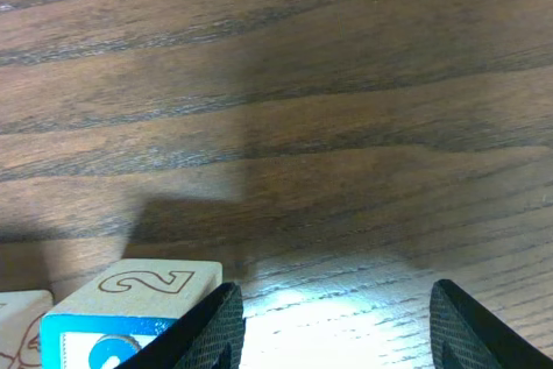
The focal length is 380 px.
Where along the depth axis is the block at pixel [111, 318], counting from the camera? 0.076 metres
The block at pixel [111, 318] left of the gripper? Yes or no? yes
